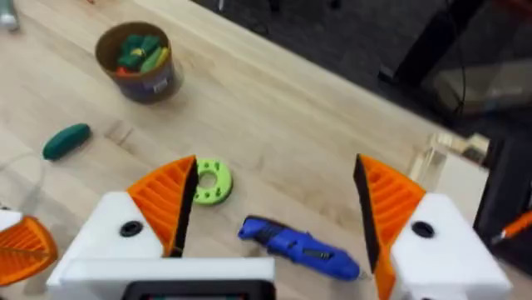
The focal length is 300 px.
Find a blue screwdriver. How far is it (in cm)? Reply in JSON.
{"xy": [300, 244], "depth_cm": 48.8}
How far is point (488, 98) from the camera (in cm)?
165.8
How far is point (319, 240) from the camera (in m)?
0.534
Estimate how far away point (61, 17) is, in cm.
72.2
